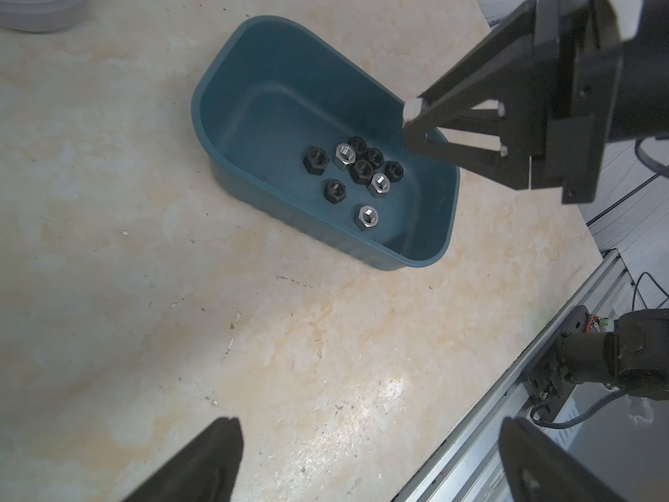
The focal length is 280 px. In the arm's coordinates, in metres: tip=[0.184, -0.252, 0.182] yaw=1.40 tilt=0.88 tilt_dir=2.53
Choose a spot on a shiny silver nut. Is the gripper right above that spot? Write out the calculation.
Shiny silver nut: at (345, 155)
Going straight down, the gripper lands at: (271, 386)
Offset right in the picture ≈ 0.061 m
Offset up in the picture ≈ 0.231 m
Picture right, in the arm's axes = (cos(yaw), sin(yaw)) = (cos(1.40), sin(1.40)) = (0.170, 0.985)
Picture up, in the arm's axes = (-sin(yaw), cos(yaw)) = (-0.985, 0.170)
Move = offset right · picture right + offset up · picture up = 0.061 · (0.170, 0.985) + 0.231 · (-0.985, 0.170) = (-0.217, 0.099) m
Target = tip + move = (0.184, -0.252) + (-0.217, 0.099) = (-0.033, -0.153) m
Length of the move = √((-0.217)² + 0.099²) = 0.239 m
Lined up (within 0.02 m)? 0.239 ≥ 0.02, so no
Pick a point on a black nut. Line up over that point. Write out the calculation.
Black nut: at (315, 161)
Going straight down, the gripper lands at: (271, 386)
Offset right in the picture ≈ 0.022 m
Offset up in the picture ≈ 0.206 m
Picture right, in the arm's axes = (cos(yaw), sin(yaw)) = (cos(1.40), sin(1.40)) = (0.170, 0.985)
Picture up, in the arm's axes = (-sin(yaw), cos(yaw)) = (-0.985, 0.170)
Move = offset right · picture right + offset up · picture up = 0.022 · (0.170, 0.985) + 0.206 · (-0.985, 0.170) = (-0.199, 0.057) m
Target = tip + move = (0.184, -0.252) + (-0.199, 0.057) = (-0.015, -0.195) m
Length of the move = √((-0.199)² + 0.057²) = 0.207 m
Lined up already (within 0.02 m)? 0.207 ≥ 0.02, so no
